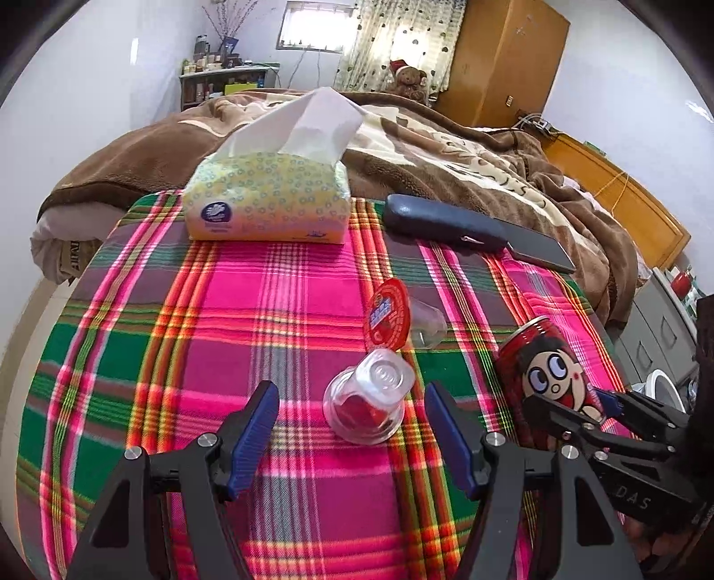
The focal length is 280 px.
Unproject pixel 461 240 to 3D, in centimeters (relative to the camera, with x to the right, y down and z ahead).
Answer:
(11.0, -7.4, 25.8)

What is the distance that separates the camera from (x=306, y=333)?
16.4 centimetres

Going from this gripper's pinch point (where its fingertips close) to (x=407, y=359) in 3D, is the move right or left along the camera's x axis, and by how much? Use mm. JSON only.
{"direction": "right", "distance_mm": 33}

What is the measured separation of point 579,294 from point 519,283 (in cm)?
13.2

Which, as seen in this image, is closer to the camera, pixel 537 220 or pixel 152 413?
pixel 152 413

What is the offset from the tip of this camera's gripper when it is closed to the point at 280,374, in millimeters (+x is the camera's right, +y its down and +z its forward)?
(-40, -1, 13)

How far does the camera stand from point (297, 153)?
0.19 meters

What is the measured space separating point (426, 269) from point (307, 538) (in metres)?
0.21

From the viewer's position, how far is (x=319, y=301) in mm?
182

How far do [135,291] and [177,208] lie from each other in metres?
0.12

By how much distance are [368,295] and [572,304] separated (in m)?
0.26

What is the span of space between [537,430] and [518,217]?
0.53 metres

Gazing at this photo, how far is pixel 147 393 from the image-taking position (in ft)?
0.38

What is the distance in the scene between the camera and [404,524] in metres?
0.10

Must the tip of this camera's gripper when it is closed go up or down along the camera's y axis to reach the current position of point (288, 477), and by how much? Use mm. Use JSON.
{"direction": "down", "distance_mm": 42}

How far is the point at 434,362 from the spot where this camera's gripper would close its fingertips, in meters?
0.06

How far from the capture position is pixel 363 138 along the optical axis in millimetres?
607

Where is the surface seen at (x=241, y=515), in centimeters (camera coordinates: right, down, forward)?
(-5.1, 9.1, 9.2)

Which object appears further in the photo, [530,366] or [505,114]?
[505,114]

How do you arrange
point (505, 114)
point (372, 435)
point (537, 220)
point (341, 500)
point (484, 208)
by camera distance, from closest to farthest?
point (341, 500) → point (372, 435) → point (484, 208) → point (537, 220) → point (505, 114)

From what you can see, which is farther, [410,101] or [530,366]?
[410,101]

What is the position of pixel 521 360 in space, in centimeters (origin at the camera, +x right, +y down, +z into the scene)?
(10.4, 2.9, 14.5)

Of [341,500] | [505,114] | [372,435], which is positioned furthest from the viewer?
[505,114]

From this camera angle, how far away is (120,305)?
14.3 cm

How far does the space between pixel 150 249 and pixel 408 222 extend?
0.23 m

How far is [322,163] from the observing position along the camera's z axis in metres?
0.20

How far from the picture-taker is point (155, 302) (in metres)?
0.15
